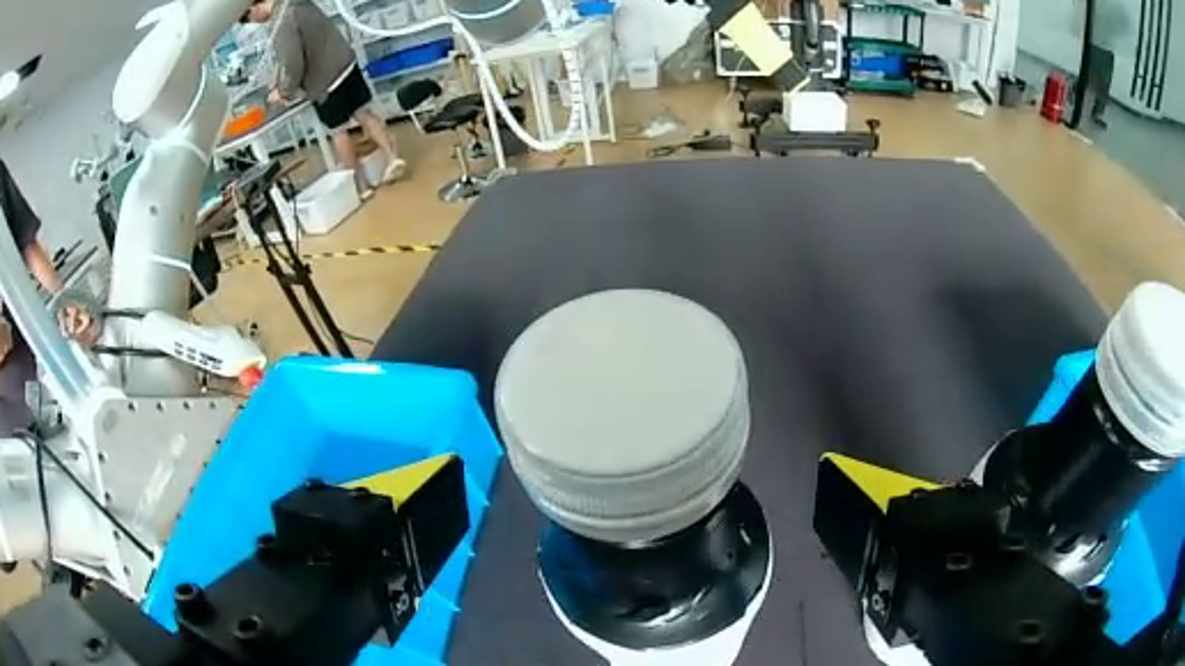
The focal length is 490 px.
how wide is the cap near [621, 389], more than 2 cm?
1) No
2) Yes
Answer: 2
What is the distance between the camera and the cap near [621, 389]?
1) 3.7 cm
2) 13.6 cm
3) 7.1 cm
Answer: 3
